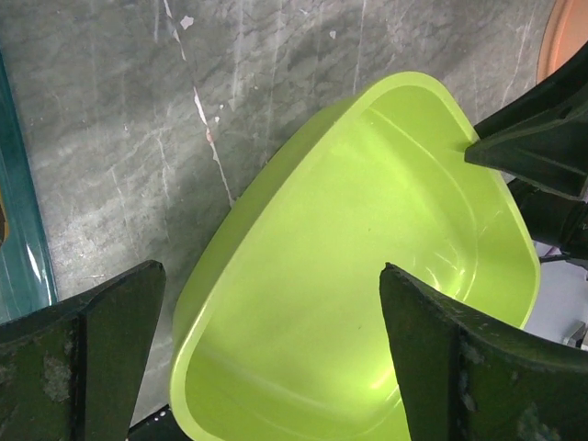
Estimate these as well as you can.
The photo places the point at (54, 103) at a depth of 21.3 centimeters.
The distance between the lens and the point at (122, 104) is 23.2 centimeters.
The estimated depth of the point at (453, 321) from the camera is 9.0 centimeters.
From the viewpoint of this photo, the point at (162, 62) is 23.7 centimeters away.
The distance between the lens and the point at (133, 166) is 24.5 centimeters.
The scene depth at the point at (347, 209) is 35.2 centimeters.
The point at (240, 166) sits 28.7 centimeters from the camera.
